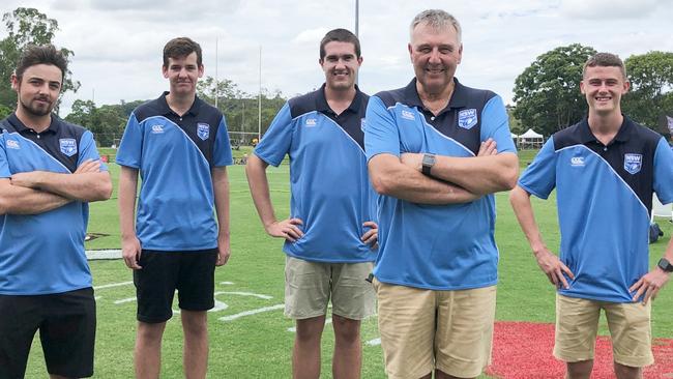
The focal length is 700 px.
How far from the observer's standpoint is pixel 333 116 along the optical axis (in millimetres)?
4355

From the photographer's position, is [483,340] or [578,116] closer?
[483,340]

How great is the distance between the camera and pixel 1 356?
12.2 ft

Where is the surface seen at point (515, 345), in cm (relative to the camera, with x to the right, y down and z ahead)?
(152, 132, 593)

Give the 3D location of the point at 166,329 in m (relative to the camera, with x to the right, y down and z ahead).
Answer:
(-1.56, 1.28, 6.38)

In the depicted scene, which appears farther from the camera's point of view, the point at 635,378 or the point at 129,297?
the point at 129,297

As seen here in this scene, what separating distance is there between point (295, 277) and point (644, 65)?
2553 inches

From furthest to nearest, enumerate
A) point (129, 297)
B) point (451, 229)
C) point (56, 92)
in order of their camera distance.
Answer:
point (129, 297)
point (56, 92)
point (451, 229)

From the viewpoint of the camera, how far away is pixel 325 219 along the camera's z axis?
13.9ft

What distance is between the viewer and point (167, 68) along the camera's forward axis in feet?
14.7

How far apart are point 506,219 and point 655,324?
9.03m

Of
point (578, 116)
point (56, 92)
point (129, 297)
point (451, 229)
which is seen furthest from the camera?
point (578, 116)

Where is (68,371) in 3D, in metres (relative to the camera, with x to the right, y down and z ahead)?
(-1.48, 1.00, 3.85)

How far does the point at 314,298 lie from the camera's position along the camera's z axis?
4355 millimetres

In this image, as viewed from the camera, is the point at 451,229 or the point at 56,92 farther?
the point at 56,92

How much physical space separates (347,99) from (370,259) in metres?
1.02

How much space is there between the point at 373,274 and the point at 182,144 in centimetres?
163

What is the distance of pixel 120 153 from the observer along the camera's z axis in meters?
4.46

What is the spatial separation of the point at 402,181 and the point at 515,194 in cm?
133

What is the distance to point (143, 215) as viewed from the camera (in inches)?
175

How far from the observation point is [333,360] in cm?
446

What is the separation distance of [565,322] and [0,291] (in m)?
3.14

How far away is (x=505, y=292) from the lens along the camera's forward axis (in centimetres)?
815
